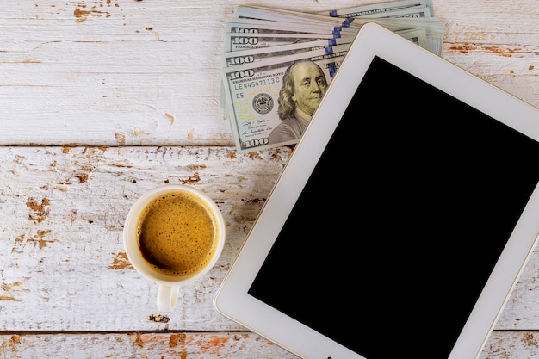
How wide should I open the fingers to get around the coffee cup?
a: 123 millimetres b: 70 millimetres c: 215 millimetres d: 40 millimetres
b
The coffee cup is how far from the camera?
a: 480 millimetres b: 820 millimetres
a
